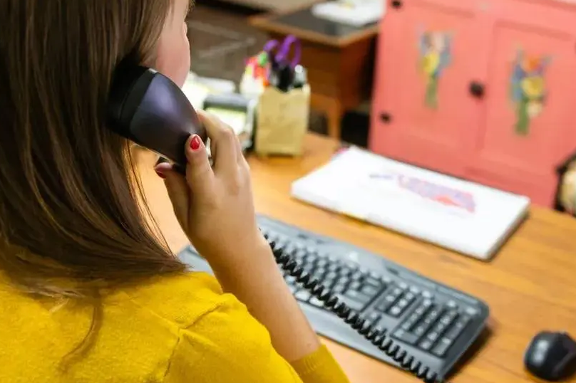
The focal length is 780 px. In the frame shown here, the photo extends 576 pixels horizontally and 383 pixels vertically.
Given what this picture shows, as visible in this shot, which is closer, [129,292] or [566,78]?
[129,292]

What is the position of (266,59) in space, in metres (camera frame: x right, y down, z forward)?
(-0.04, -0.26, 1.55)

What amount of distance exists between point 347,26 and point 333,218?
203 centimetres

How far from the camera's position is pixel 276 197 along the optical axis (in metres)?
1.37

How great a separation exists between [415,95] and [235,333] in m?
2.60

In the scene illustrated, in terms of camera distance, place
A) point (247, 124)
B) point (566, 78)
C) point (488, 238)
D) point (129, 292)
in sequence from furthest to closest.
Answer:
point (566, 78) → point (247, 124) → point (488, 238) → point (129, 292)

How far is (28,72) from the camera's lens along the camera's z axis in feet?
1.95

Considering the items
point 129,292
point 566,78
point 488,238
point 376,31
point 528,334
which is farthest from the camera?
point 376,31

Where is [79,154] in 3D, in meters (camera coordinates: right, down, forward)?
(-0.17, -0.03, 0.64)

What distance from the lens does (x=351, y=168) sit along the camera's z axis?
4.73 feet

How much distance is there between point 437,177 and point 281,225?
13.8 inches

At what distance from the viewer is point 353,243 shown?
4.04 feet

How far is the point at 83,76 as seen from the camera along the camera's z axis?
24.3 inches

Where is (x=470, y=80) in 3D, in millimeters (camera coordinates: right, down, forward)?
(711, -430, 2948)

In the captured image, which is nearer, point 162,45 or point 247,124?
point 162,45

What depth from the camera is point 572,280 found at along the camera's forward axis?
1157 mm

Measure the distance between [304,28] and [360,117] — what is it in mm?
613

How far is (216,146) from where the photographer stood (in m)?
0.84

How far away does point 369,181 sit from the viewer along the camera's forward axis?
1.40 m

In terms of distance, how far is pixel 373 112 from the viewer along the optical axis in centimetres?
333

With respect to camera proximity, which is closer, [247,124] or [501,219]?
[501,219]

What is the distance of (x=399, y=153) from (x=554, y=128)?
73 cm

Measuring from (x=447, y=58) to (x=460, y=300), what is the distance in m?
2.08
